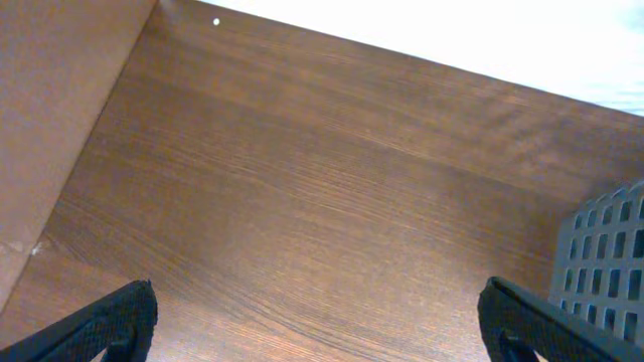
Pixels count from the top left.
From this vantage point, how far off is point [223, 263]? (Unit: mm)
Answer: 425 millimetres.
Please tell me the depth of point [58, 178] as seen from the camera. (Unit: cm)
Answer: 44.6 centimetres.
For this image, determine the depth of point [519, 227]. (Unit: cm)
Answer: 42.0 centimetres.
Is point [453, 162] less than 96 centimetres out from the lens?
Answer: Yes.
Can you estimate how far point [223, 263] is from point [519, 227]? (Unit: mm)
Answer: 387 millimetres.
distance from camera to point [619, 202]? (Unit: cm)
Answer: 31.2 centimetres.
